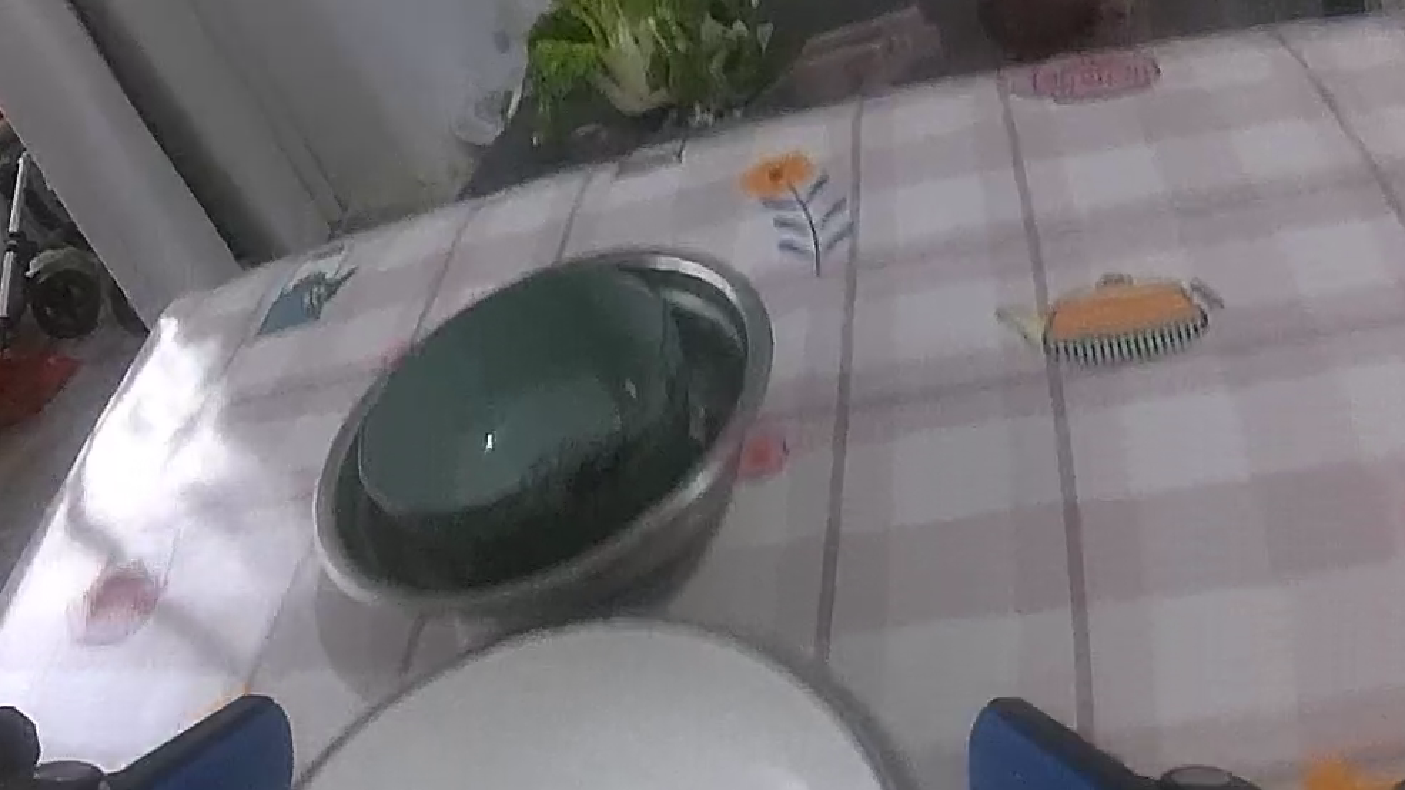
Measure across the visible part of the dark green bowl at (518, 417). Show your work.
Actual size: about 11.0 cm
Edge pixels: (374, 506), (679, 341)
Size in the image = sqrt((679 - 374)^2 + (506 - 341)^2) = 347 px
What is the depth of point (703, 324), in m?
0.357
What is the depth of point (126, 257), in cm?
163.5
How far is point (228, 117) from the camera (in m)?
1.654
